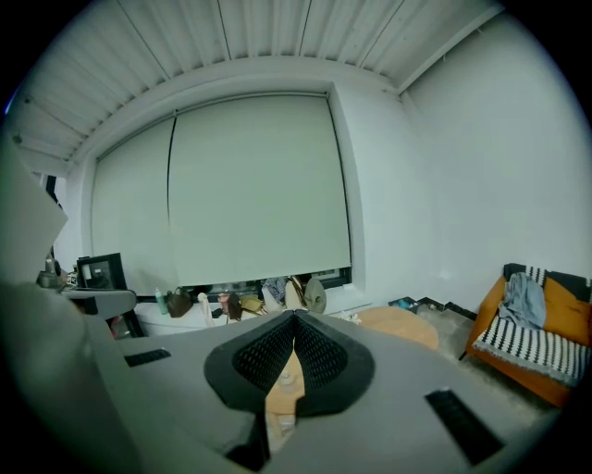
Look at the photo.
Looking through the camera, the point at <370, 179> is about 109.6 cm away.
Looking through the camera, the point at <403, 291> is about 120.0 cm away.
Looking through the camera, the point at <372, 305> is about 115.7 cm away.
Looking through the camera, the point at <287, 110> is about 117.3 cm away.
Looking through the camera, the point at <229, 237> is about 116.4 cm away.
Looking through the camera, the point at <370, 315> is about 77.7 cm away.
